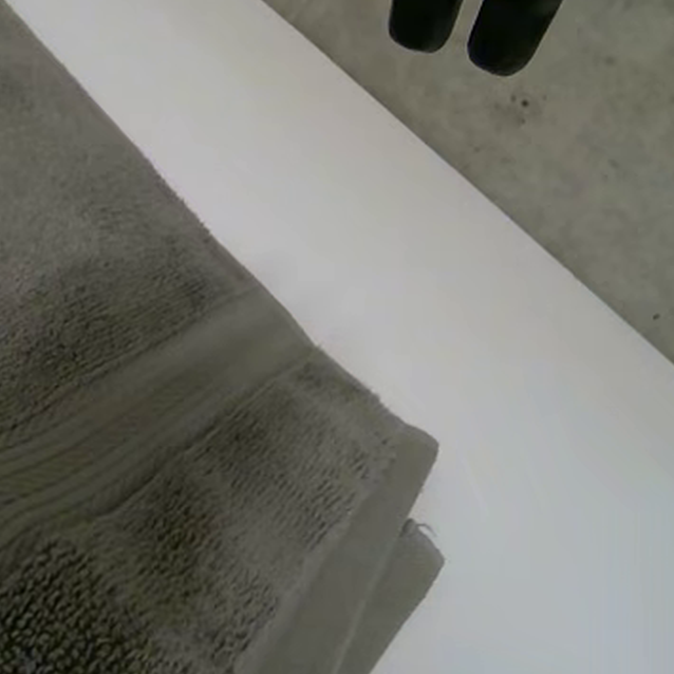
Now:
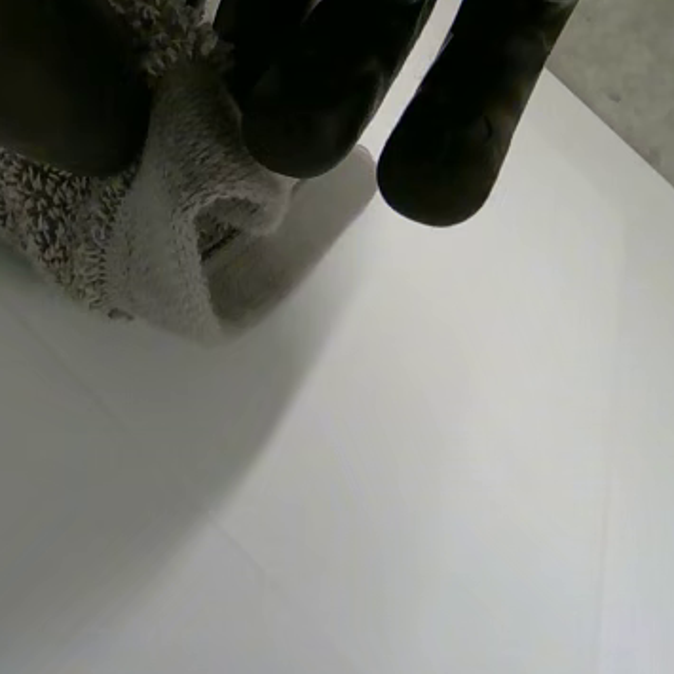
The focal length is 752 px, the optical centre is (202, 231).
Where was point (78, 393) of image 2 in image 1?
out of view
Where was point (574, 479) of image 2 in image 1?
out of view
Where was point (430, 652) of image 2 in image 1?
out of view
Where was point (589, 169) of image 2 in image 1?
out of view
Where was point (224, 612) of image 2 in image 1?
out of view
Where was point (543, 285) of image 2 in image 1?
out of view
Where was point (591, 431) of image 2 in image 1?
out of view
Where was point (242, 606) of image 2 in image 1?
out of view
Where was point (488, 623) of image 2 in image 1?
out of view
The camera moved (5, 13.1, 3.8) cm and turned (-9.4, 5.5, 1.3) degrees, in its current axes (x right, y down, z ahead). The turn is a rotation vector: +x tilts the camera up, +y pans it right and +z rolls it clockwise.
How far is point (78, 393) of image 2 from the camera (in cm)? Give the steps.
Match in image 1: out of view, so can't triangulate
Depth ~ 14.5 cm
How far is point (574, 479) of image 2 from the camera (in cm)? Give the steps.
Match in image 1: out of view, so can't triangulate
Depth ~ 22.3 cm
